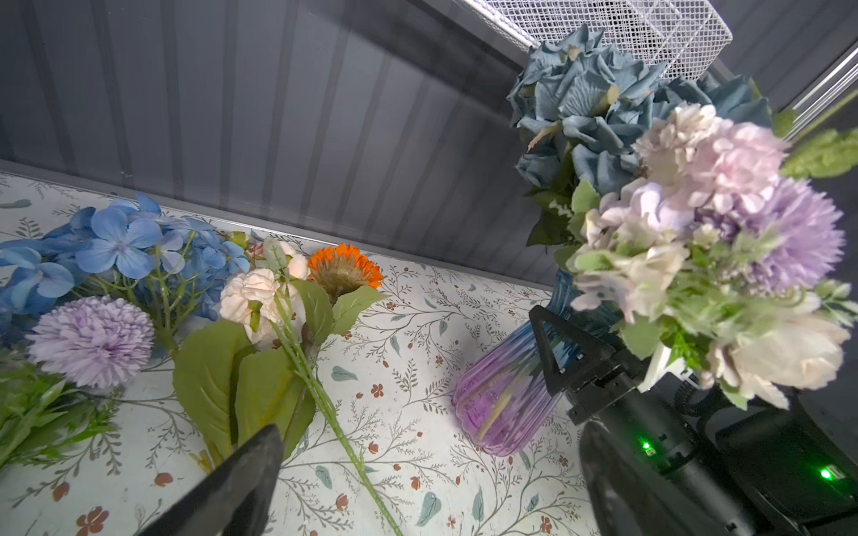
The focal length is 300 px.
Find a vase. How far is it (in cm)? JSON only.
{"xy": [505, 403], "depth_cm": 33.2}
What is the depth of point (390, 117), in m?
0.43
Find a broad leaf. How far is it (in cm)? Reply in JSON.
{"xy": [207, 352], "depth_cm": 26.5}
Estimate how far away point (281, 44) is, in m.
0.35
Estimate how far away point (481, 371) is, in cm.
35.7
